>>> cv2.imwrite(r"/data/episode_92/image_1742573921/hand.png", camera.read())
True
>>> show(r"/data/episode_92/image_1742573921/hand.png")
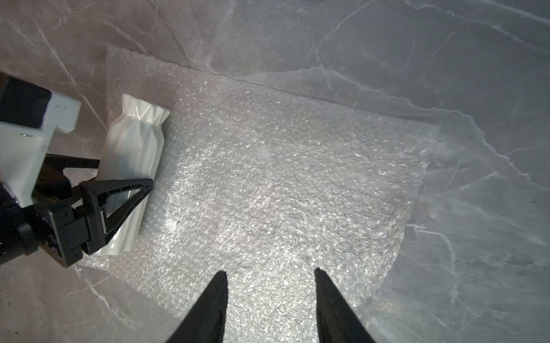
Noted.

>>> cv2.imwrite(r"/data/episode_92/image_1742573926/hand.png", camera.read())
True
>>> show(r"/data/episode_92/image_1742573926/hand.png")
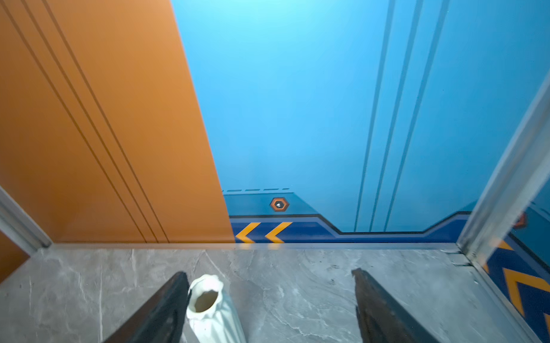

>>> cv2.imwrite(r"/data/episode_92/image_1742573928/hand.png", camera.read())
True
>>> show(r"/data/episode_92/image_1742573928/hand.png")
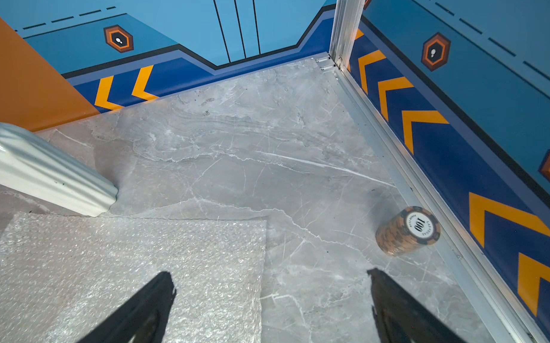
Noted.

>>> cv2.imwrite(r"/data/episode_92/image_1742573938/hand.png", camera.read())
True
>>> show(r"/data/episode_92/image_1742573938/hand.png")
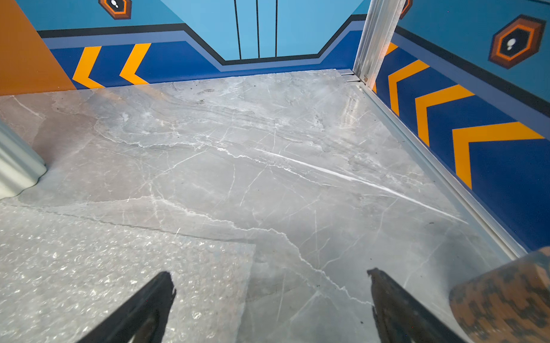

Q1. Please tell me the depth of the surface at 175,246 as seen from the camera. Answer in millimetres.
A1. The surface at 175,246 sits about 177mm away.

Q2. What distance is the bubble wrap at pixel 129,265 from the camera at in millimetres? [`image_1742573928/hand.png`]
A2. Its depth is about 285mm.

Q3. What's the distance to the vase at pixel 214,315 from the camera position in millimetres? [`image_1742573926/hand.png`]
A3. Roughly 258mm.

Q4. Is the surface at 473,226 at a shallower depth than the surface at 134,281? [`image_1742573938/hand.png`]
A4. nope

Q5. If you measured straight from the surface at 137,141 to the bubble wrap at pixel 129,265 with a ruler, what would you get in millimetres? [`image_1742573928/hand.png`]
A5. About 218mm apart.

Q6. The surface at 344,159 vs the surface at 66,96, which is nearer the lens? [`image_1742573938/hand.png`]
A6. I'd say the surface at 344,159.

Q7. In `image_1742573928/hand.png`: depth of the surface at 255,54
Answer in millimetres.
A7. Somewhere near 462mm.

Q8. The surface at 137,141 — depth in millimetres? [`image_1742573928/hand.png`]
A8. Depth: 390mm.

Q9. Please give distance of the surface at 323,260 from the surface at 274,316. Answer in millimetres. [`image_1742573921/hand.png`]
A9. Somewhere around 88mm.

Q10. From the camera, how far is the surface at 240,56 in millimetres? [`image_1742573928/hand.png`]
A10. Roughly 455mm.

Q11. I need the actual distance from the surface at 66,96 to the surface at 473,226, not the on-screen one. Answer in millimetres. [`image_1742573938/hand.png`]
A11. It's about 587mm.

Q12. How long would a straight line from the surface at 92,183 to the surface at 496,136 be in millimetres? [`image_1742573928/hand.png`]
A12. approx 554mm

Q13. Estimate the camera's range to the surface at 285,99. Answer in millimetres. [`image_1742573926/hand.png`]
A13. It's 365mm away.

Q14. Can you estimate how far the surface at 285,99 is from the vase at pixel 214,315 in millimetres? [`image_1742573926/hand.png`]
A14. About 329mm.

